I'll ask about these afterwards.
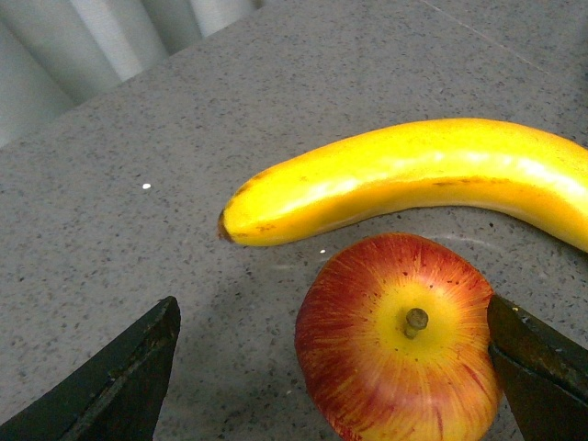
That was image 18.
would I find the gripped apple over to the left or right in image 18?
Right.
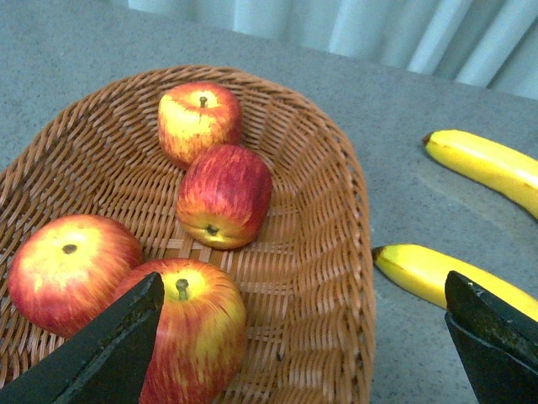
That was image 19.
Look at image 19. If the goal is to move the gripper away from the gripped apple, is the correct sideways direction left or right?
Right.
